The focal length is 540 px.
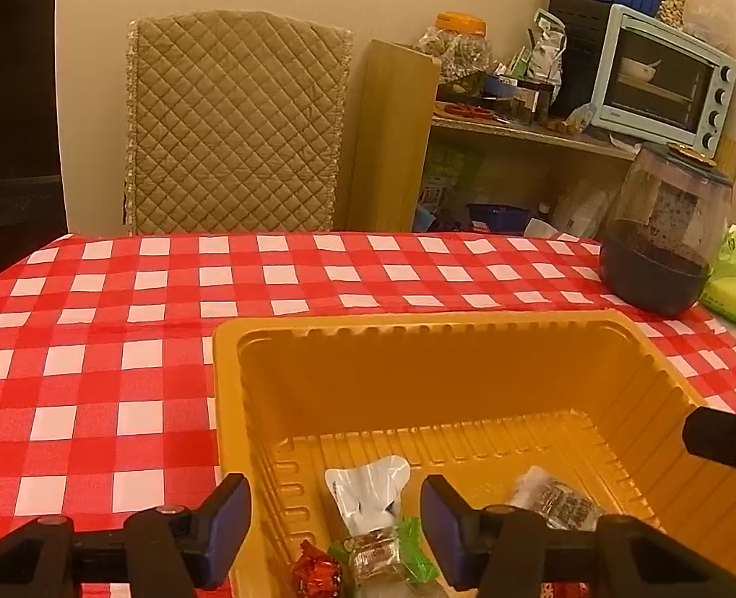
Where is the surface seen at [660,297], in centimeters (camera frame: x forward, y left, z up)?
(48.6, -29.5, 0.8)

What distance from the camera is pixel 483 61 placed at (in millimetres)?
1072

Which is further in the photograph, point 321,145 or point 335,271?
point 321,145

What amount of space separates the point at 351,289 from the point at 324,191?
0.689m

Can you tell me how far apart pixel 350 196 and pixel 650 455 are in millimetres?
1113

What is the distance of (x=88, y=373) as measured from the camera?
0.312 meters

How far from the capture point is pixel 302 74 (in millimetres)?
986

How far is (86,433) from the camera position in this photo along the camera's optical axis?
0.885 ft

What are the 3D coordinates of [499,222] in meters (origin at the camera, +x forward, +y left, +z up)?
(1.272, -0.318, 0.188)

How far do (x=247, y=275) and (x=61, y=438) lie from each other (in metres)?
0.221

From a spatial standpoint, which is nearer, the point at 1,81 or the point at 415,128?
the point at 415,128

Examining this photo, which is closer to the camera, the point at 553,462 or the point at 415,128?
the point at 553,462

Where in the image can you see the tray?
(713,469)

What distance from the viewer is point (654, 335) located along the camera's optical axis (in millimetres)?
465

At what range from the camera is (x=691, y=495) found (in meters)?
0.258

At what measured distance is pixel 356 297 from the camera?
17.19 inches

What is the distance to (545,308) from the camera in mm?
464

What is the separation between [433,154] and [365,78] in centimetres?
26.8
